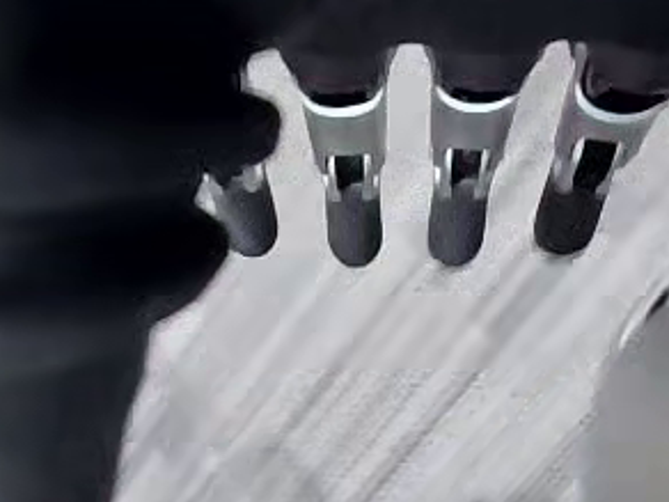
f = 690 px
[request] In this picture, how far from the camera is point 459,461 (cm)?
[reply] 63.7 cm
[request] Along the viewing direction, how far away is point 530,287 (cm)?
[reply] 65.0 cm
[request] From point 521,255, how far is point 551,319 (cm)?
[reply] 6.7 cm
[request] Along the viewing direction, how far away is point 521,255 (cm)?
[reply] 66.1 cm
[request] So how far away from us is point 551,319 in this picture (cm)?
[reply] 63.8 cm
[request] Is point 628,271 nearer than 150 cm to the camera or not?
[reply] yes
